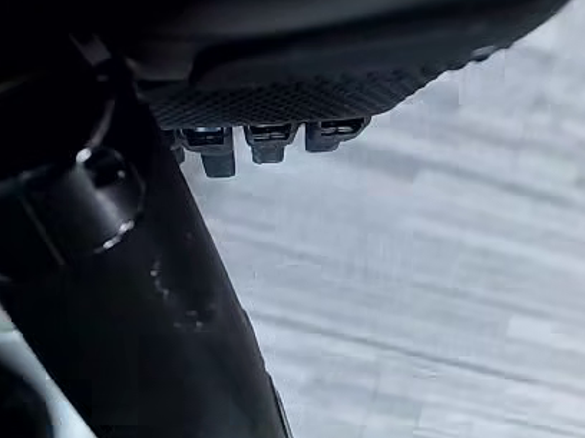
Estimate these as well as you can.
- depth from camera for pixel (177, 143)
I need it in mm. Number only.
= 110
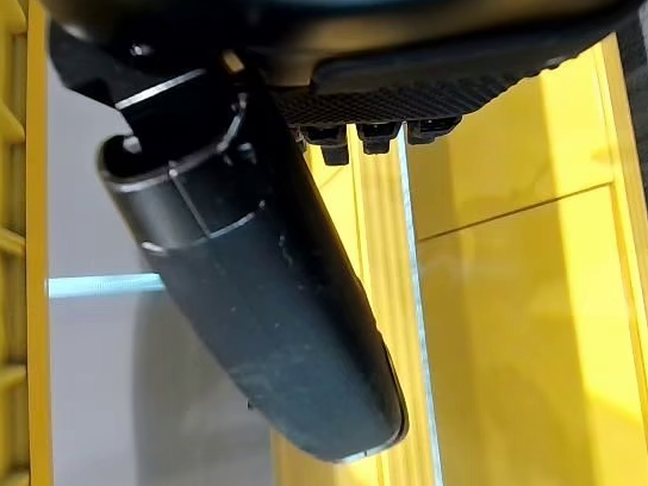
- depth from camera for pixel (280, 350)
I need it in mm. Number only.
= 67
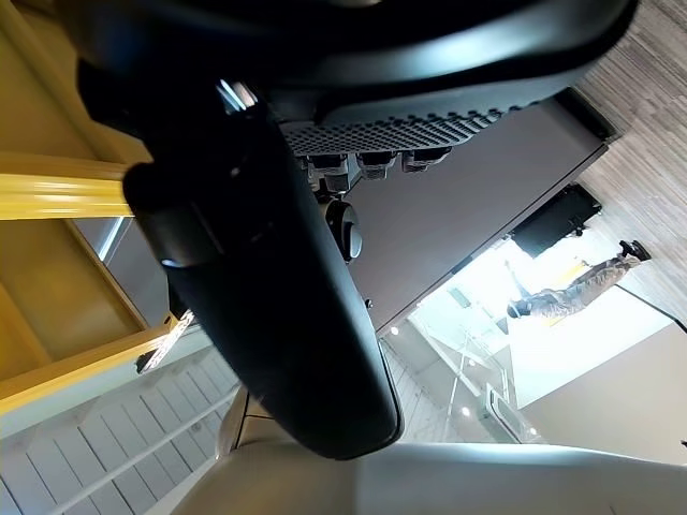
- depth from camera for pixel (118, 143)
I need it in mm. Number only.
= 347
